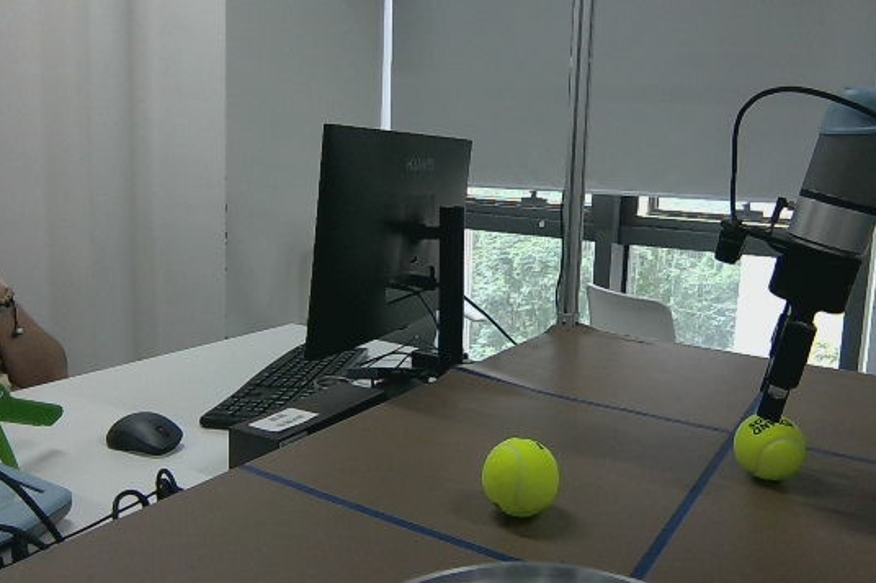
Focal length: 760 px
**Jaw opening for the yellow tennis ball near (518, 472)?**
roughly 6.6 cm

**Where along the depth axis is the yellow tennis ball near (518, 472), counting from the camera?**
roughly 65.2 cm

